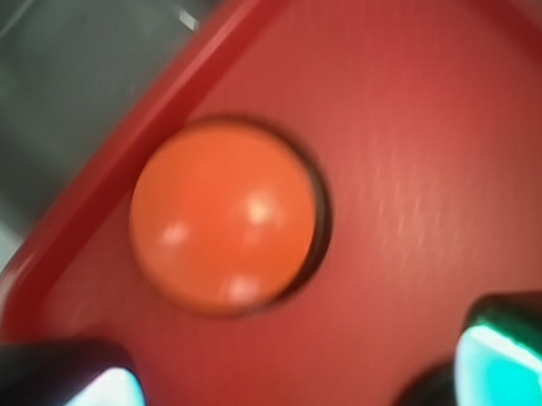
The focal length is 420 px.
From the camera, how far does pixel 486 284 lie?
0.182m

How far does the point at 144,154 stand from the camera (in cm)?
18.2

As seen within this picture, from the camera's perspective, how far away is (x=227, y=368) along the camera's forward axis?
0.189 meters

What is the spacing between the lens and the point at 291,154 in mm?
151

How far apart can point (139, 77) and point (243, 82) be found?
0.161 ft

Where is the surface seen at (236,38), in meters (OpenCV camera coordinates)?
(-0.015, -0.070, 0.180)

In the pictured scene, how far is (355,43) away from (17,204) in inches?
6.81

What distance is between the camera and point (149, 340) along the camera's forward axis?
0.625ft

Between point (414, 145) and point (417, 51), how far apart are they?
0.141 ft

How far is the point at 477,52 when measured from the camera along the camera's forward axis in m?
0.184

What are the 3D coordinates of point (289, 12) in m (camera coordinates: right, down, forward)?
(0.008, -0.087, 0.190)

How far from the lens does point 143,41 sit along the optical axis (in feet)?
0.648

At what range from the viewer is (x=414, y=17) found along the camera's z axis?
186 mm

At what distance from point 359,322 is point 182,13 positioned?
163 mm

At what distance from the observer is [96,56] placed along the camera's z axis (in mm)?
199

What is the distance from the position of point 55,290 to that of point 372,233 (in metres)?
0.144

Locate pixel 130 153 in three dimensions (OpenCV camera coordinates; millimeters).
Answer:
(-57, -20, 175)

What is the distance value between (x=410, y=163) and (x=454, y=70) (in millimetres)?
47
